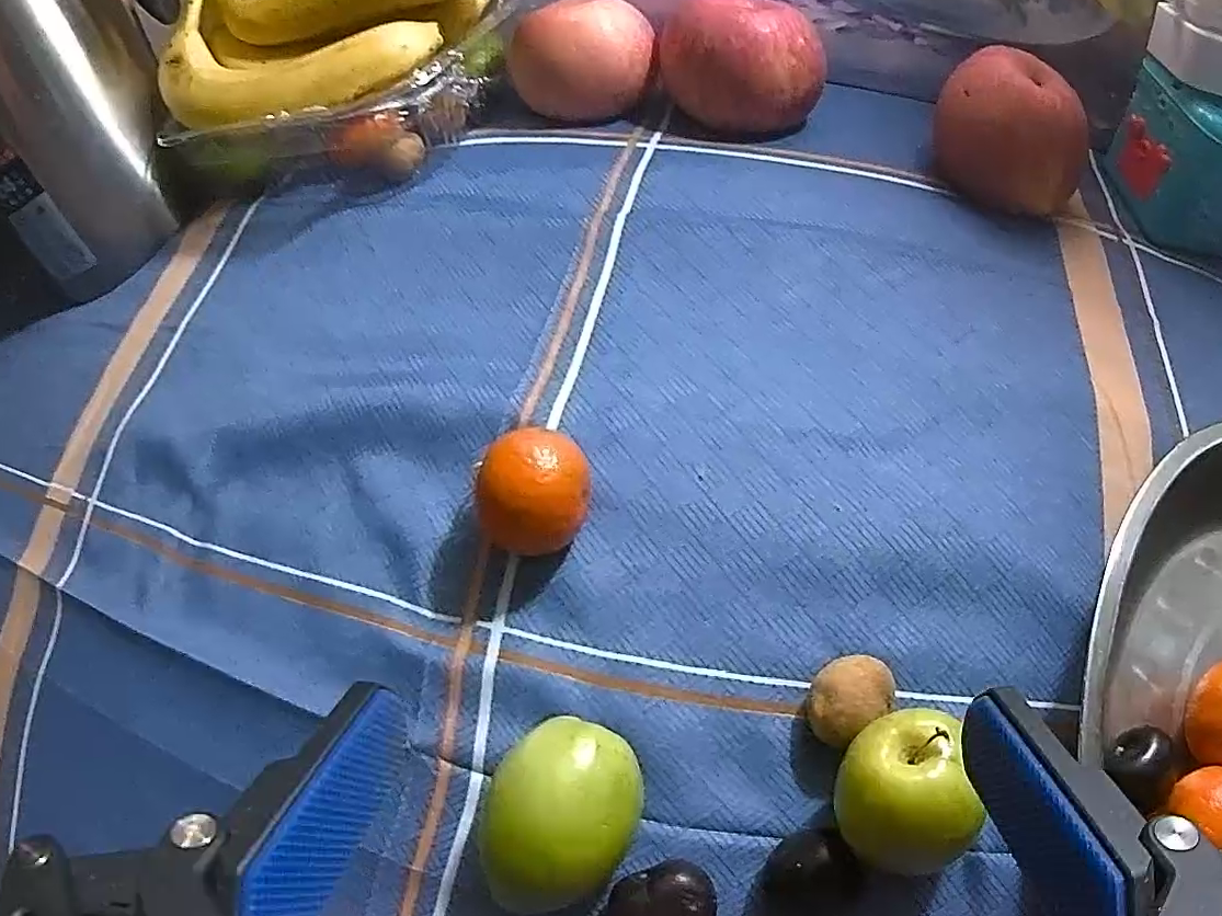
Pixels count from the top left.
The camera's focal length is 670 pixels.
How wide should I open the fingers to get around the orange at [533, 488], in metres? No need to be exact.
0.03 m.

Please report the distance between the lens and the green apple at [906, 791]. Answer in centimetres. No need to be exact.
13 cm.

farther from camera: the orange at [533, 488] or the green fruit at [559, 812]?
The orange.

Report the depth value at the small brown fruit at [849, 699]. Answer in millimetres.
162 mm.

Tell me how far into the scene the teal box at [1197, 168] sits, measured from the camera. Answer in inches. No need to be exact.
9 in.

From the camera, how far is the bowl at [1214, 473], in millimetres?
186 mm.

